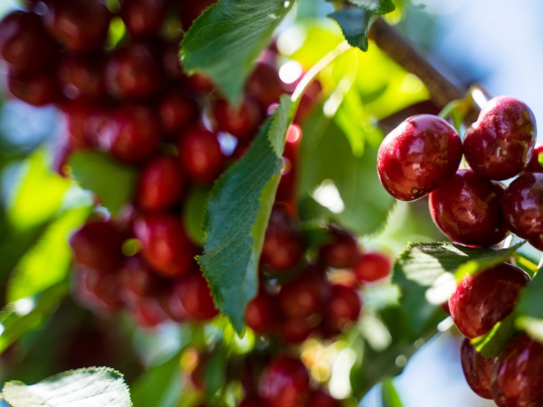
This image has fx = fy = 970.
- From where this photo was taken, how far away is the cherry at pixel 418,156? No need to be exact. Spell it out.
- Ten inches
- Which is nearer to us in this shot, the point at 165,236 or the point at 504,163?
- The point at 504,163
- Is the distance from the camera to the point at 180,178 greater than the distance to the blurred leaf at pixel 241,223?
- Yep
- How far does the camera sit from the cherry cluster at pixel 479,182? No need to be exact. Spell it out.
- Ten inches
